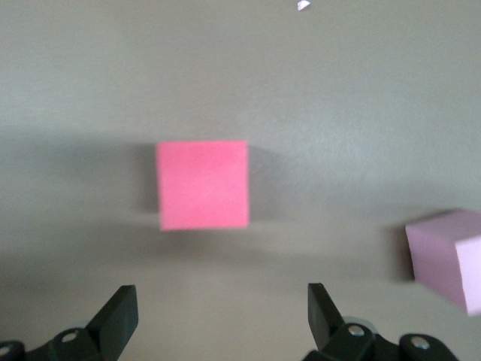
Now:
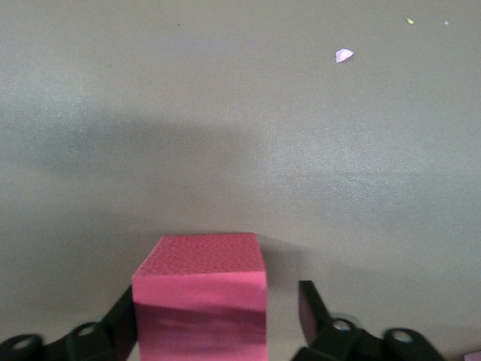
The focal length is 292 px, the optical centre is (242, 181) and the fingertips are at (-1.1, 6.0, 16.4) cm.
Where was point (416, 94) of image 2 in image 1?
[359, 32]
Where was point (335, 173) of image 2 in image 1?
[301, 92]
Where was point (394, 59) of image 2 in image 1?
[339, 7]
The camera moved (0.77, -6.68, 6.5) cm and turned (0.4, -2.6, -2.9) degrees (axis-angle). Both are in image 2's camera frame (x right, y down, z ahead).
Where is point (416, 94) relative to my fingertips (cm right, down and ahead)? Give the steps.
Match in image 1: (359, 32)
Lens distortion: small
Corrected for the turn = (359, 32) rotated by (-0.4, 2.6, 2.9) degrees = (382, 38)
Parallax in y = 38 − 94 = -56 px
Pixels from centre = 38 − 181 = -143 px
Depth = (focal length × move down − pixels from centre × move ahead) ÷ parallax = (292 × (-6.68) − (-143) × 6.5) ÷ (-56) = (-1950.56 − (-929.5)) ÷ (-56) = -1021.06 ÷ (-56) = 18.2 cm
Right of the camera ≈ 11.0 cm
Down from the camera ≈ -5.5 cm
Offset = (right, down, depth) − fingertips = (11.0, -5.5, 18.2) − (-1.1, 6.0, 16.4) = (12.1, -11.5, 1.8) cm
Would closing now pinch that exact spot? no
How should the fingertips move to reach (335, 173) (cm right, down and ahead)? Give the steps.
Match in image 1: (301, 92)
Lens distortion: small
Corrected for the turn = (301, 92) rotated by (-0.4, 2.6, 2.9) degrees = (319, 97)
Parallax in y = 97 − 173 = -76 px
Pixels from centre = 97 − 181 = -84 px
Depth = (focal length × move down − pixels from centre × move ahead) ÷ parallax = (292 × (-6.68) − (-84) × 6.5) ÷ (-76) = (-1950.56 − (-546)) ÷ (-76) = -1404.56 ÷ (-76) = 18.5 cm
Right of the camera = (x − centre x) × depth ÷ focal length = (335 − 242) × 18.5 ÷ 292 = 5.9 cm
Down from the camera = (y − centre y) × depth ÷ focal length = (173 − 181) × 18.5 ÷ 292 = -0.5 cm
Offset = (right, down, depth) − fingertips = (5.9, -0.5, 18.5) − (-1.1, 6.0, 16.4) = (7.0, -6.5, 2.1) cm
Would closing now pinch that exact spot? no
